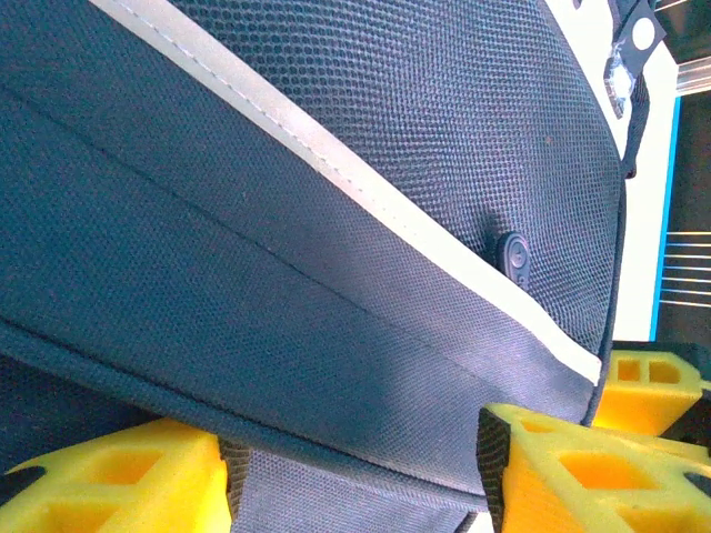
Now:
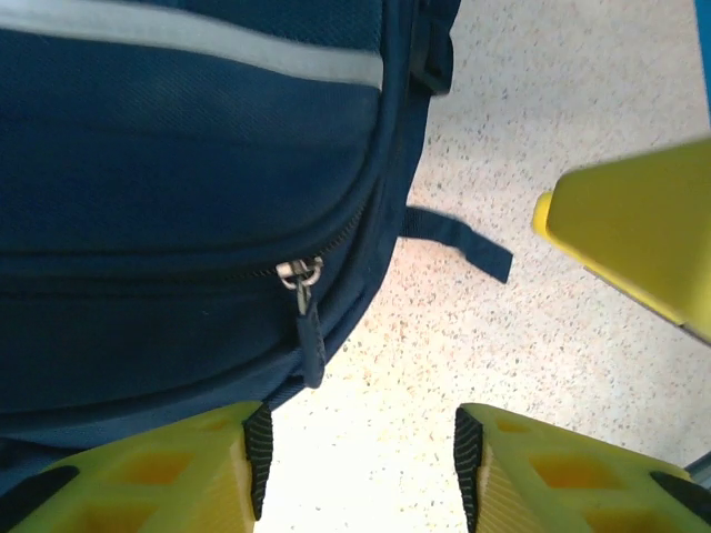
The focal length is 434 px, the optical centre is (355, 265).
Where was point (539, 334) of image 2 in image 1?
hidden
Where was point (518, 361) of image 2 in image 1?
hidden
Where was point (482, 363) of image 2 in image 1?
hidden
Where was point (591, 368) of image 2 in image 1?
hidden
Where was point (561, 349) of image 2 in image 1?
hidden
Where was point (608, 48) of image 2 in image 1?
hidden
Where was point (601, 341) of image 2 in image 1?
hidden
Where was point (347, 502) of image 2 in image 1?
out of view
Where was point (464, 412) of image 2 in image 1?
on the gripper
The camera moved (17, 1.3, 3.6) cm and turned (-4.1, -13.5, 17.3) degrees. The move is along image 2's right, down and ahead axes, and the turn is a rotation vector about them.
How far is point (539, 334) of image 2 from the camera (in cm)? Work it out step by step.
In image 1: hidden, so can't triangulate
Depth ≈ 33.7 cm
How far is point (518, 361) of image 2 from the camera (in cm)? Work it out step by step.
In image 1: hidden, so can't triangulate
Depth ≈ 32.6 cm
